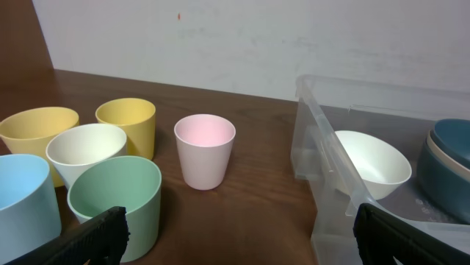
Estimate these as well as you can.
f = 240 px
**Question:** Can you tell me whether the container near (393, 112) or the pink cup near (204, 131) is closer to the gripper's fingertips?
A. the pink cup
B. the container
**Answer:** A.

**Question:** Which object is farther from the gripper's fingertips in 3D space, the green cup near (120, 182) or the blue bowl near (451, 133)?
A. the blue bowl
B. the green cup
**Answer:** A.

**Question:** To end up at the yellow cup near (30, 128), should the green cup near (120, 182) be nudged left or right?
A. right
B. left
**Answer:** B.

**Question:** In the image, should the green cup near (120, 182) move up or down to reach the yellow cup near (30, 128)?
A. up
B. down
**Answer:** A.

